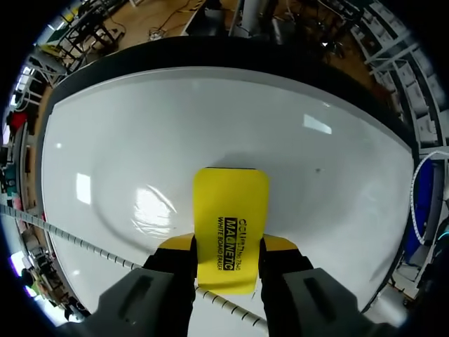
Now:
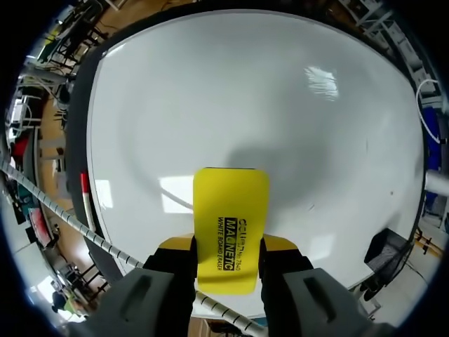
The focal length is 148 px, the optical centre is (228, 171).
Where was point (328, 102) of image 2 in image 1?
hidden
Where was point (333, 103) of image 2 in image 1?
hidden
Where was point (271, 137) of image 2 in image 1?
[123, 265]
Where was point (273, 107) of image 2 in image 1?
[122, 243]
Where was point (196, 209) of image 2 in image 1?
moved
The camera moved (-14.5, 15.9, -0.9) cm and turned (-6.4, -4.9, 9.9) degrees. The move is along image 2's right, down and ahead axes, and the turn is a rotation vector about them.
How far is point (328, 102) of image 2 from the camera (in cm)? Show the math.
In image 1: hidden, so can't triangulate
Estimated depth ~ 14.4 cm
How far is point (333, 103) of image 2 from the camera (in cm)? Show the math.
In image 1: hidden, so can't triangulate
Estimated depth ~ 14.4 cm
